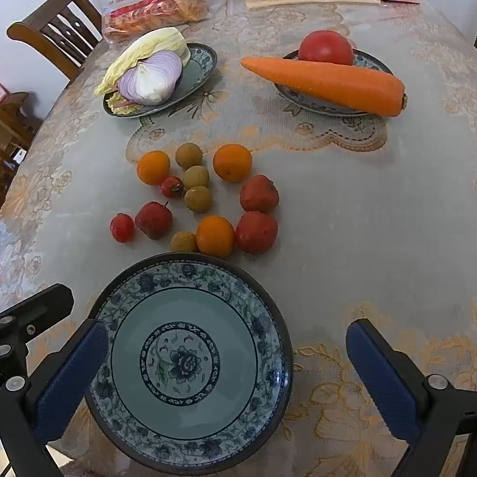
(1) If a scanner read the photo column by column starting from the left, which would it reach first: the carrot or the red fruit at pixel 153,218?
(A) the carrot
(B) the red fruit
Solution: (B) the red fruit
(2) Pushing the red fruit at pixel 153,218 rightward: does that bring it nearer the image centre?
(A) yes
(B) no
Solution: (A) yes
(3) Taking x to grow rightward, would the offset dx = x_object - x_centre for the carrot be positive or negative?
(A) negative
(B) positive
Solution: (B) positive
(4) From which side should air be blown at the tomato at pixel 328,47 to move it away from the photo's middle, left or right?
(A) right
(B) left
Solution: (B) left
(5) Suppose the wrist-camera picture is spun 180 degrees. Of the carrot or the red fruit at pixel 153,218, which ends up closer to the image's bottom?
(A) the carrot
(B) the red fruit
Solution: (A) the carrot
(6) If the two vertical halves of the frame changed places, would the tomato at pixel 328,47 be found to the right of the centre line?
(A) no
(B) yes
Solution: (A) no
